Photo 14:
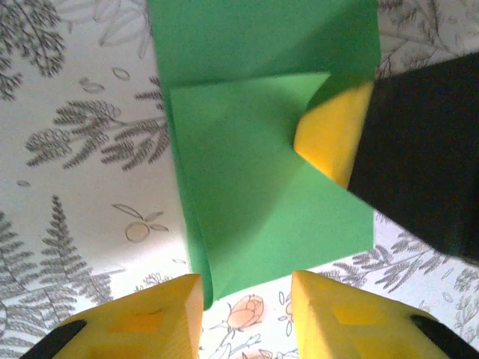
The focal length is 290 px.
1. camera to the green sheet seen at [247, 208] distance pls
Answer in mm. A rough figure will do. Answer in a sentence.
By my estimate, the green sheet seen at [247, 208] is 126 mm from the camera.
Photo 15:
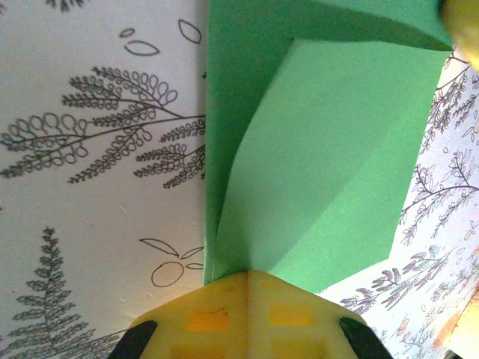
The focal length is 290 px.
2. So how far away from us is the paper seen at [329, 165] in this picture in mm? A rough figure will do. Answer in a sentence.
The paper seen at [329, 165] appears at a camera distance of 91 mm.
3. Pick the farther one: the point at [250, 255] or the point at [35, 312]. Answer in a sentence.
Ranking the point at [250, 255] and the point at [35, 312] by depth, the farther comes out as the point at [250, 255].
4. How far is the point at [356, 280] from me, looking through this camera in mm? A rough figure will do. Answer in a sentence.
By my estimate, the point at [356, 280] is 133 mm from the camera.
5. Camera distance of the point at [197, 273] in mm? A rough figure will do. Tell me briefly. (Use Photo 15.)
The point at [197, 273] is at a depth of 82 mm.
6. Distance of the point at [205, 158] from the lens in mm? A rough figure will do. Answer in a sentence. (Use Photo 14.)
The point at [205, 158] appears at a camera distance of 115 mm.
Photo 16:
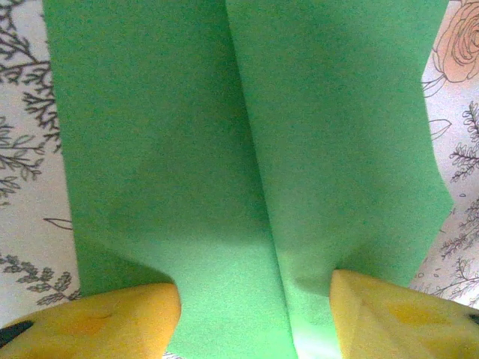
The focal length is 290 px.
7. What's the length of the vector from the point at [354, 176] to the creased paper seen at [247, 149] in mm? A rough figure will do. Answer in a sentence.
The vector from the point at [354, 176] to the creased paper seen at [247, 149] has a length of 38 mm.
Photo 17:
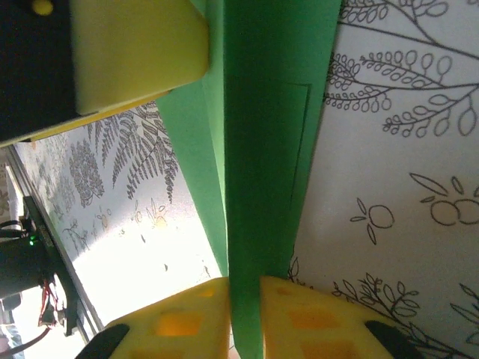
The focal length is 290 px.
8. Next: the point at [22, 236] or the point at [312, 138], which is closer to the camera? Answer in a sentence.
Depth-wise, of the point at [22, 236] and the point at [312, 138], the nearer is the point at [312, 138].
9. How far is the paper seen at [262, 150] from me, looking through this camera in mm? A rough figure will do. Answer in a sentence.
The z-distance from the camera to the paper seen at [262, 150] is 83 mm.
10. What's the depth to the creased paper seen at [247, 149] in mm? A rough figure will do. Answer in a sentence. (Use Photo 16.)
Relative to the camera, the creased paper seen at [247, 149] sits at a depth of 80 mm.
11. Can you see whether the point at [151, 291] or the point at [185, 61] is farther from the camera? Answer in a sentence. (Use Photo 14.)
Measured from the camera, the farther of the point at [151, 291] and the point at [185, 61] is the point at [185, 61].
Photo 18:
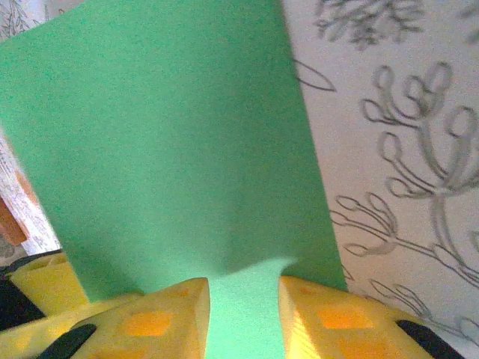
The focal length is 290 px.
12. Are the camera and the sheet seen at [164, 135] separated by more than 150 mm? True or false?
False.
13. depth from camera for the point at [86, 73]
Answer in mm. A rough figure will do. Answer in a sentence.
The distance from the camera to the point at [86, 73] is 92 mm.
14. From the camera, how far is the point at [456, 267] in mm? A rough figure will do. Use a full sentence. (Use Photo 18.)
The distance from the camera to the point at [456, 267] comes out to 56 mm.
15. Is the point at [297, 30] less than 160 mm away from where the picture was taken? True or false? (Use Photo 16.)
True.
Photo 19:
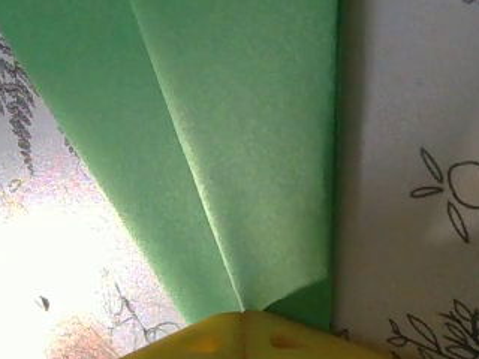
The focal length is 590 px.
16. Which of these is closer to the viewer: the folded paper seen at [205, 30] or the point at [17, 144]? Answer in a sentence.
The nearer to the camera, of the folded paper seen at [205, 30] and the point at [17, 144], is the folded paper seen at [205, 30].
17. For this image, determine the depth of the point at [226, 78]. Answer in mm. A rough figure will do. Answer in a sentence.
From the lens, the point at [226, 78] is about 79 mm away.
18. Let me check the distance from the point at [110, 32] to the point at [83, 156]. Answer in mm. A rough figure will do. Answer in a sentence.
From the point at [110, 32] to the point at [83, 156] it is 28 mm.
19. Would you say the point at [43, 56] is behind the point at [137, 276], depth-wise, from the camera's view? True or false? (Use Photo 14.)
False.
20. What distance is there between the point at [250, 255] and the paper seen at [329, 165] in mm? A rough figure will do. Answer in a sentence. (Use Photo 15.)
Taking depth into account, the point at [250, 255] and the paper seen at [329, 165] are 37 mm apart.
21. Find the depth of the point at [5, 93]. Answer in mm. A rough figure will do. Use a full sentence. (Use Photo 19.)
The distance from the camera to the point at [5, 93] comes out to 121 mm.
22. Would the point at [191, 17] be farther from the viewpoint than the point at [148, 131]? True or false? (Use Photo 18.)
False.
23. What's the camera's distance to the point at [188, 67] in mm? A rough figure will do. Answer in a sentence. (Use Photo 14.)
The estimated depth of the point at [188, 67] from the camera is 107 mm.
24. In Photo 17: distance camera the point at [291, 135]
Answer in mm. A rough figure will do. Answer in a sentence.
The picture puts the point at [291, 135] at a depth of 79 mm.
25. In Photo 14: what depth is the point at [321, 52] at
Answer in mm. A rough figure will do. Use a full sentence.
The distance from the camera to the point at [321, 52] comes out to 124 mm.
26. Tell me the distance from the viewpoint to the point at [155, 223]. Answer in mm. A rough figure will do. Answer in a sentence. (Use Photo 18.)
The distance between the lens and the point at [155, 223] is 106 mm.
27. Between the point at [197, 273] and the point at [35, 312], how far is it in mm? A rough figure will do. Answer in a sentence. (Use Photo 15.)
The point at [197, 273] lies at a distance from the point at [35, 312] of about 37 mm.
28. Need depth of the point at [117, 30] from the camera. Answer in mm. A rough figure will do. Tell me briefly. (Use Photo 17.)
The scene depth at the point at [117, 30] is 52 mm.
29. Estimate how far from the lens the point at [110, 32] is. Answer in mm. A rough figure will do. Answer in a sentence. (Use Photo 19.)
The camera is separated from the point at [110, 32] by 91 mm.
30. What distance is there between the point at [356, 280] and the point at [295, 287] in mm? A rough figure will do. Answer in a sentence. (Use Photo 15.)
As the crow flies, the point at [356, 280] to the point at [295, 287] is 69 mm.
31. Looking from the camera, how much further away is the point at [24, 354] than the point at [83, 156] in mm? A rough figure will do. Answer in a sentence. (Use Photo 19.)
The depth gap between the point at [83, 156] and the farther point at [24, 354] is 54 mm.
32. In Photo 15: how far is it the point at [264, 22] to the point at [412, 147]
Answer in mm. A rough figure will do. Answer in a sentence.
As the crow flies, the point at [264, 22] to the point at [412, 147] is 84 mm.
